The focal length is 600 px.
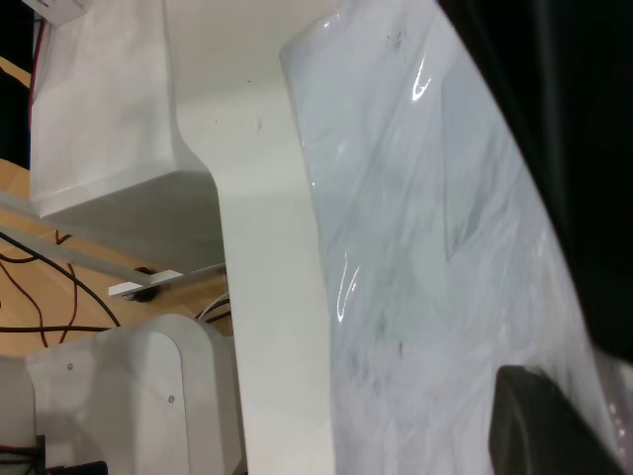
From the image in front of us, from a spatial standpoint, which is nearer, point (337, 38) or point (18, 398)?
point (337, 38)

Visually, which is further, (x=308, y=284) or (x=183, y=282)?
(x=183, y=282)

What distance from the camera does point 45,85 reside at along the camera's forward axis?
1.018 m

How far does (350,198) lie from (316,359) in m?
0.093

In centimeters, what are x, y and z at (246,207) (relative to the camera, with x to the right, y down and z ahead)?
(-4.1, -2.2, 38.0)

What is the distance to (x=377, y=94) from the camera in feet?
1.144

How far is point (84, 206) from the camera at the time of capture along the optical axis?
0.928m

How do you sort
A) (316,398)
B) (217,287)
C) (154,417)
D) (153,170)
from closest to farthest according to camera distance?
1. (316,398)
2. (154,417)
3. (153,170)
4. (217,287)

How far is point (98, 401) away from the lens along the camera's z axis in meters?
0.701

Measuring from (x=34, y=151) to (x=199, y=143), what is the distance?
0.691m

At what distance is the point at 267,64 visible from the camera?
15.96 inches

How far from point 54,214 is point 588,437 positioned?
0.957 m

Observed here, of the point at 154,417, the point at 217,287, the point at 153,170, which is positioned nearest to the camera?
the point at 154,417

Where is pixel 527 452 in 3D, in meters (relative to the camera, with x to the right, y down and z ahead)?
(0.039, 0.038, 0.110)

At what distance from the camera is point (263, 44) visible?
412 mm

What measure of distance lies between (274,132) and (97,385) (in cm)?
46.0

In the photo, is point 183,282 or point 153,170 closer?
point 153,170

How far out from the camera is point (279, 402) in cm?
33.4

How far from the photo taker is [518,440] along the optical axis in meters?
0.120

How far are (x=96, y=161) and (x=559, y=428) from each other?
2.983ft

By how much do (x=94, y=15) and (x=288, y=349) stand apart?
2.834 ft

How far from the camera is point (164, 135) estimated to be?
0.862m

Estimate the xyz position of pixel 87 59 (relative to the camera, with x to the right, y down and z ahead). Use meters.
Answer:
(-0.362, -0.296, 0.982)
